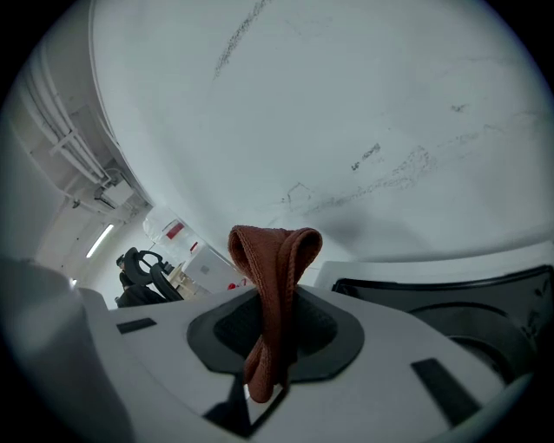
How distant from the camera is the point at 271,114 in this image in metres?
0.085

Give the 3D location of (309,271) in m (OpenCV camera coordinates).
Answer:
(0.066, 0.103, 0.252)

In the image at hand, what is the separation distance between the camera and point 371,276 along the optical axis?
0.102 meters

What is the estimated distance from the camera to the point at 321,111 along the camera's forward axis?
0.068 m

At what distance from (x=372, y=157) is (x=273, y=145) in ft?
0.263

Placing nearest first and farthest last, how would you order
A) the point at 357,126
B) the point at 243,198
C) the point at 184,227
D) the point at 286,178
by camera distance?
the point at 357,126, the point at 286,178, the point at 243,198, the point at 184,227

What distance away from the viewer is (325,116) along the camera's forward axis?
0.228ft

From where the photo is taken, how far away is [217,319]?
5.2 centimetres

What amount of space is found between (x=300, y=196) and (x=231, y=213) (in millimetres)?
180

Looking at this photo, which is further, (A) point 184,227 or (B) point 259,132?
(A) point 184,227

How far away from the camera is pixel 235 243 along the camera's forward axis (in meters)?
0.103

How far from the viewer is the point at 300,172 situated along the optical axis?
113mm

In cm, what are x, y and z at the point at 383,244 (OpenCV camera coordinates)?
(11.4, 2.6, 11.7)

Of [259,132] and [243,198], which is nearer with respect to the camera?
[259,132]

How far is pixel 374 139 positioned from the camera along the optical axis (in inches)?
2.49

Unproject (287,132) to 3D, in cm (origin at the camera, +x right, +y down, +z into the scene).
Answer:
(0.8, -7.1, 9.1)

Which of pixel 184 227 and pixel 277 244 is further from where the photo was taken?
pixel 184 227

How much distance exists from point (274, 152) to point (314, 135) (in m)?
0.041

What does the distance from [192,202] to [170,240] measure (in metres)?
0.772

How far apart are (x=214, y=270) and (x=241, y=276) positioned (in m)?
0.243

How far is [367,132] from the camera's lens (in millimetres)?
63

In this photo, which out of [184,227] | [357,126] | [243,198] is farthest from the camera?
[184,227]

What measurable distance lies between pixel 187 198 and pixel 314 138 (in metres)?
0.433
